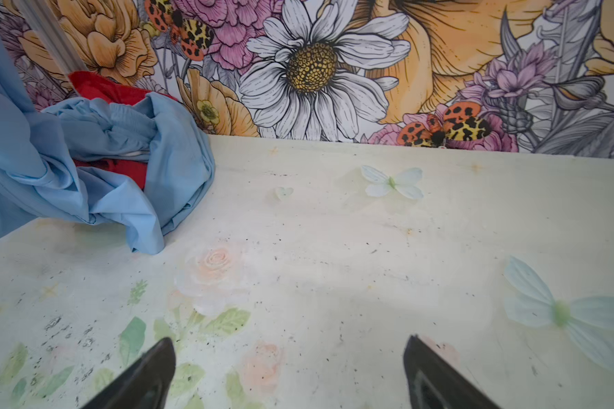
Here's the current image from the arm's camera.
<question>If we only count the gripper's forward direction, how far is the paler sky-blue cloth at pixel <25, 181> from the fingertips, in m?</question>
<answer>0.177</answer>
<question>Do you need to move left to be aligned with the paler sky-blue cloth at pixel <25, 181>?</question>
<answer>yes</answer>
